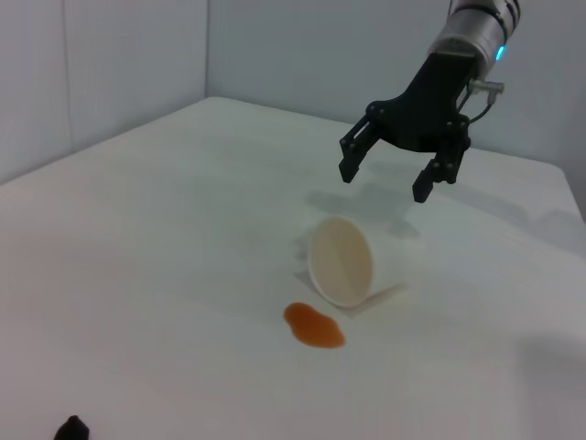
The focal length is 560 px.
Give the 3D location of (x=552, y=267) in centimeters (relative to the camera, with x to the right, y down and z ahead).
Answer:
(26.4, 4.5, 56.0)

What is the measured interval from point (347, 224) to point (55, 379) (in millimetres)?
248

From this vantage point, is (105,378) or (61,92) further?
(61,92)

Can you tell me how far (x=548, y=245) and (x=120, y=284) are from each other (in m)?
0.446

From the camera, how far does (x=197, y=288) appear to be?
440mm

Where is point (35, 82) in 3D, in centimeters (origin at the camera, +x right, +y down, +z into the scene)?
(-25.3, -14.1, 56.8)

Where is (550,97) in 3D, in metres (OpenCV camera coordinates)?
(0.390, -0.185, 0.833)

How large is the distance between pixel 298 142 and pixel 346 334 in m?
0.442

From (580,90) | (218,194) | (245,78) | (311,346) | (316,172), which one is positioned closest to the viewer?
(311,346)

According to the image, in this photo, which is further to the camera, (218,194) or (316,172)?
(316,172)

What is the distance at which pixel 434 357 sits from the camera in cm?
40.4

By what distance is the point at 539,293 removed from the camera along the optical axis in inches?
20.02

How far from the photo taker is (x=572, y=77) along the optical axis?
0.813 m

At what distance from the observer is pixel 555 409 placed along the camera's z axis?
1.223 ft

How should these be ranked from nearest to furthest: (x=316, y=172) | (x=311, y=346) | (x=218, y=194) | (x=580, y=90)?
(x=311, y=346), (x=218, y=194), (x=316, y=172), (x=580, y=90)

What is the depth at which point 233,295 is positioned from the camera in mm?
438

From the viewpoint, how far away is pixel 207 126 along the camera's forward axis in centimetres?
81.9

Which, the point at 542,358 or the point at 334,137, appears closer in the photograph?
the point at 542,358

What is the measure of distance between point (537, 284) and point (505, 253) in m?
0.057

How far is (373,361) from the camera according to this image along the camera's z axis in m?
0.390

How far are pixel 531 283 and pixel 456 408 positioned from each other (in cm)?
21.2

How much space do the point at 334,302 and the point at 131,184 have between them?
0.274m

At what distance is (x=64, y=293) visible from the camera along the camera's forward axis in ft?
1.345
